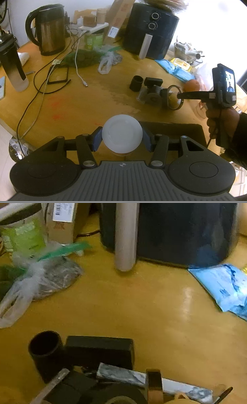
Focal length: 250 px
| the black cylinder located at [47, 353] camera distance (m) | 0.271 |
| Euclidean the black cylinder located at [47, 353]–the surface at [201, 365] (m) | 0.177 |
| more distant of the surface at [153, 247] / the black box located at [99, 348] | surface at [153, 247] |
| viewer distance to the surface at [95, 326] (m) | 0.339 |
